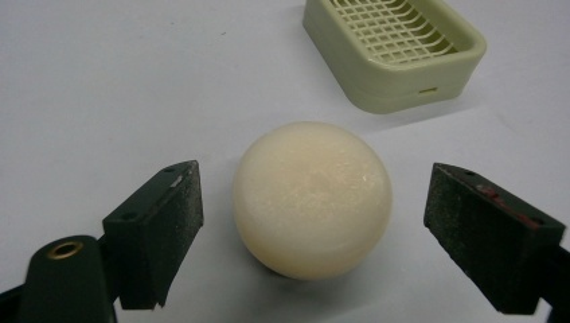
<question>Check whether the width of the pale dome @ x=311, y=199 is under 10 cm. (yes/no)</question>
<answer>Yes.</answer>
